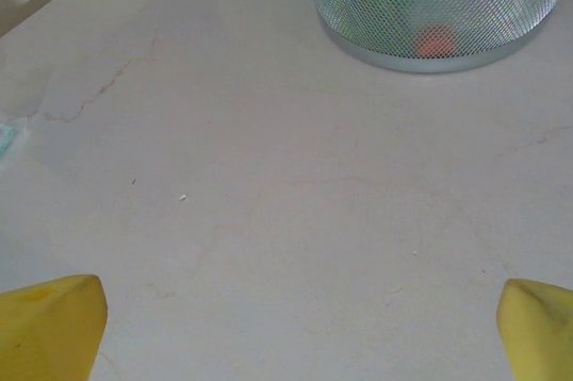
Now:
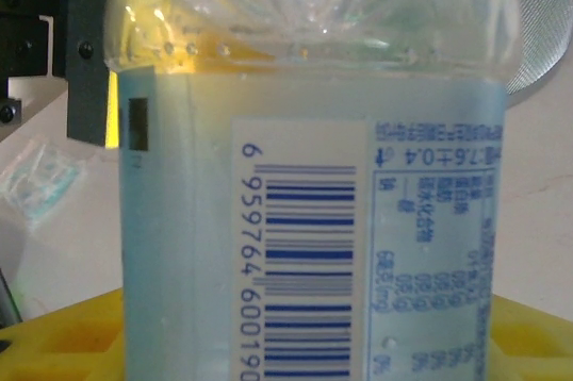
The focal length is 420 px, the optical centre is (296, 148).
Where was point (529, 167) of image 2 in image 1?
[526, 119]
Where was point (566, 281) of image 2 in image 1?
[569, 233]
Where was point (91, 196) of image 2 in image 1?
[35, 158]
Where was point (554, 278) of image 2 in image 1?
[558, 230]
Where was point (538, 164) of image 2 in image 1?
[534, 116]
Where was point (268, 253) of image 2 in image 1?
out of view
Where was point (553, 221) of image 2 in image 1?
[553, 173]
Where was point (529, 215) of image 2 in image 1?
[529, 167]
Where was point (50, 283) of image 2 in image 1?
out of view
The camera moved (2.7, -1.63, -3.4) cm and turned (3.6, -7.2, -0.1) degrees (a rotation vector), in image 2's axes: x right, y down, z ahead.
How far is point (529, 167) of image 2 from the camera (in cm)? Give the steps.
Same point in image 1: (526, 119)
Lens distortion: small
With the camera's turn undone = (526, 119) rotated by (-3.6, 7.2, 0.1) degrees = (599, 145)
Parallax in x = 599 − 529 = 70 px
Pixels from centre = 599 − 296 = 303 px
Depth = (focal length × move right − pixels from centre × move ahead) / parallax = (420 × 2.7 − 303 × (-3.4)) / 70 = (1134 − (-1030.2)) / 70 = 2164.2 / 70 = 30.9 cm
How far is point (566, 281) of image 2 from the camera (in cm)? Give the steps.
Same point in image 1: (569, 233)
Lens distortion: small
With the camera's turn undone = (569, 233) rotated by (-3.6, 7.2, 0.1) degrees = (656, 271)
Parallax in x = 656 − 566 = 90 px
Pixels from centre = 656 − 296 = 360 px
Depth = (focal length × move right − pixels from centre × move ahead) / parallax = (420 × 2.7 − 360 × (-3.4)) / 90 = (1134 − (-1224)) / 90 = 2358 / 90 = 26.2 cm
